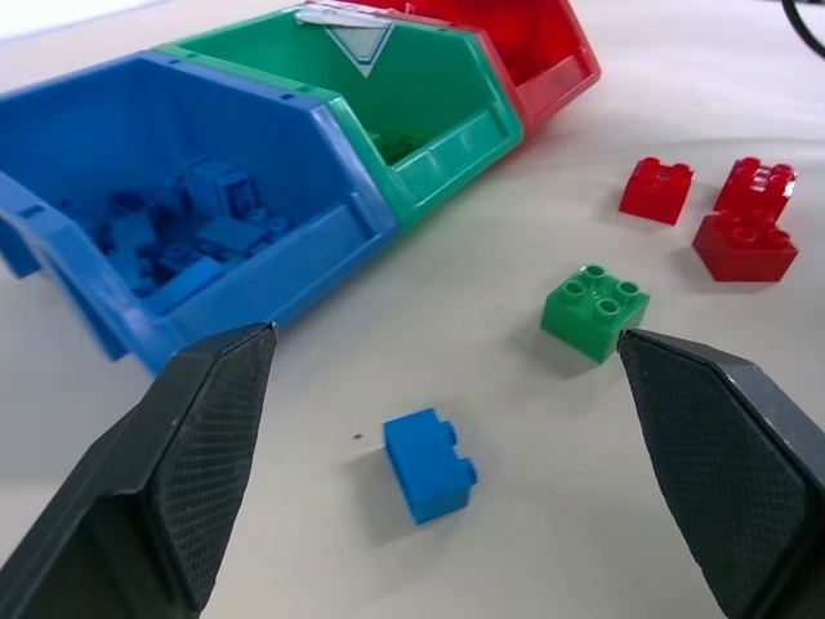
Question: Which is nearer in depth, the small blue block at pixel [436, 477] or the green block at pixel [594, 303]? Use a full sentence.
Answer: Comparing the small blue block at pixel [436, 477] and the green block at pixel [594, 303], the smaller distance from the camera belongs to the small blue block.

Question: What is the maximum extent of the small blue block at pixel [436, 477]? Use a full sentence.
Answer: Physically, the small blue block at pixel [436, 477] is about 3.4 cm in length.

Question: Let's figure out how wide the small blue block at pixel [436, 477] is. Use a full sentence.
Answer: The small blue block at pixel [436, 477] has a width of 2.0 cm.

